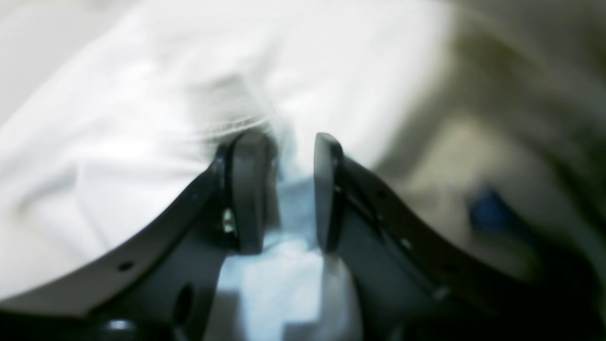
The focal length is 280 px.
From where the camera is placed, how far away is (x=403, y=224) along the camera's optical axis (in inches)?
2.68

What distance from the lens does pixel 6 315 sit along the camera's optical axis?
0.126ft

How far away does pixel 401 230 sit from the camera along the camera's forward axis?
0.216ft

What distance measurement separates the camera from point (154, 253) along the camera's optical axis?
0.200 ft

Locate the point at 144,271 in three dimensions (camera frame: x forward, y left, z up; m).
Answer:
(0.056, 0.031, -0.020)

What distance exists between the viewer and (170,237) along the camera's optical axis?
0.066 m

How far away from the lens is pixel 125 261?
0.191ft

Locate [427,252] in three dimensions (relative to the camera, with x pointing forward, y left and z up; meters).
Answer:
(0.059, -0.026, -0.017)

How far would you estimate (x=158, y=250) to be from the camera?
0.203ft

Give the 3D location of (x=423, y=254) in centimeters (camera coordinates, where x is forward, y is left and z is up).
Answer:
(5.9, -2.5, -1.7)

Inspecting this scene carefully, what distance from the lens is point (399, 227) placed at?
6.7cm

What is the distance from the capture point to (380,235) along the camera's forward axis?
68mm
